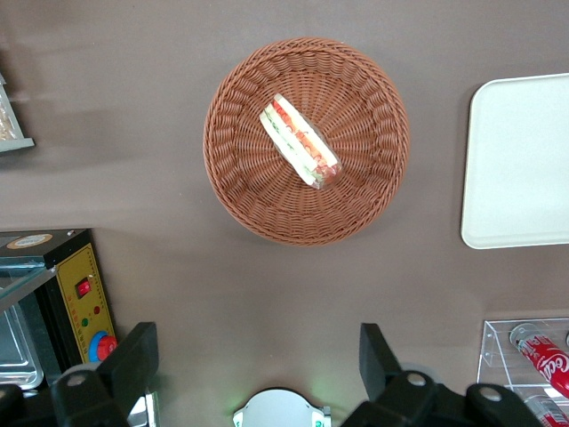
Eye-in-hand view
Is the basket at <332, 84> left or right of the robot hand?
Right
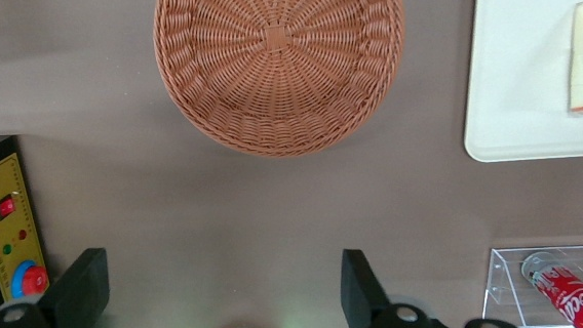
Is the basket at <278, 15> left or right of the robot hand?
Right
